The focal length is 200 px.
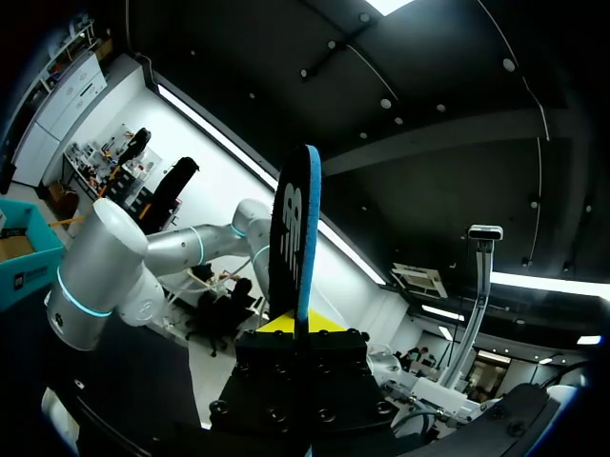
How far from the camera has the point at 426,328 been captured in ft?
14.911

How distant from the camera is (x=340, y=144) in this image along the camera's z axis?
2.485 meters

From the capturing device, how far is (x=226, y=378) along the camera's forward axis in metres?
1.748

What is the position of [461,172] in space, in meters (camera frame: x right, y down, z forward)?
(1.825, -0.702, 1.711)

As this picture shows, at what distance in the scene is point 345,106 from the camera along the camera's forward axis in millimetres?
1996

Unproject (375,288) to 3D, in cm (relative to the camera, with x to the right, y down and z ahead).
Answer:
(176.9, 134.3, 462.8)

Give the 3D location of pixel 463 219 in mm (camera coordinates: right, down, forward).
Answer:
(2293, -203, 2206)

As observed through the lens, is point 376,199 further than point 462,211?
Yes

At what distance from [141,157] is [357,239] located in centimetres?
410.9

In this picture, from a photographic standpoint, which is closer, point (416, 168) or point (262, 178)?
point (416, 168)

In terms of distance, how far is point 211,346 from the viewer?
224.4 centimetres

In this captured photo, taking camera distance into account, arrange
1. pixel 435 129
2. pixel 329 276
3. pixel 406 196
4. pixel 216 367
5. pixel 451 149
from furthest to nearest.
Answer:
pixel 329 276
pixel 406 196
pixel 216 367
pixel 451 149
pixel 435 129

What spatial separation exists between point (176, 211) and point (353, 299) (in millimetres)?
3867

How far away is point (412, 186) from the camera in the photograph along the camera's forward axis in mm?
2463

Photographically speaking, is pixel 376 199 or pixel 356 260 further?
pixel 356 260

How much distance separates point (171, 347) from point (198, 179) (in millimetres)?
2680

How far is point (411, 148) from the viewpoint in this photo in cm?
162.6

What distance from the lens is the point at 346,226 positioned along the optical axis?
145.12 inches

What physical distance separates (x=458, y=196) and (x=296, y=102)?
2.497 m

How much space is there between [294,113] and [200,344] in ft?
11.332

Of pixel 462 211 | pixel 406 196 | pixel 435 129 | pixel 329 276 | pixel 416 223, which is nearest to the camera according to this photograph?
pixel 435 129

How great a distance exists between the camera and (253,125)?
2.739m

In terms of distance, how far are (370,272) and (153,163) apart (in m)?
4.595
